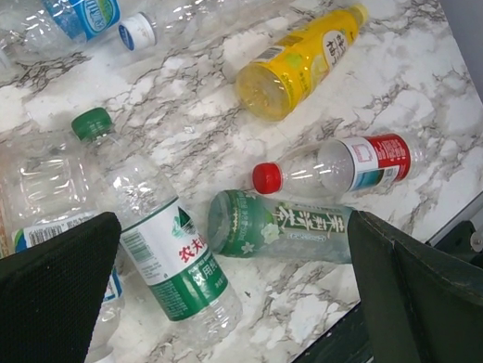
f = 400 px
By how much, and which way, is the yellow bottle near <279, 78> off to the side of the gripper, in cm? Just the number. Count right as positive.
3.6
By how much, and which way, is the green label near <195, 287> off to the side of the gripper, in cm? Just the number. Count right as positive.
-4.0
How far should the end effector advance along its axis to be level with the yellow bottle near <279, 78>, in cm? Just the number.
23.8
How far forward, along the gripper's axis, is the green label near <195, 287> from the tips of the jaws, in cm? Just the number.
5.9
